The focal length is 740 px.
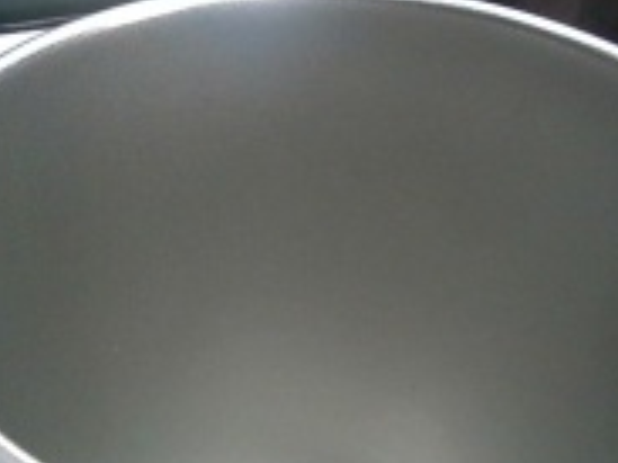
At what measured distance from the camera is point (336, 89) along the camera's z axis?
0.320ft

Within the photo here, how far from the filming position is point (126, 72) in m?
0.085

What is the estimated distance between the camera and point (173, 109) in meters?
0.091

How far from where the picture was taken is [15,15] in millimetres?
925
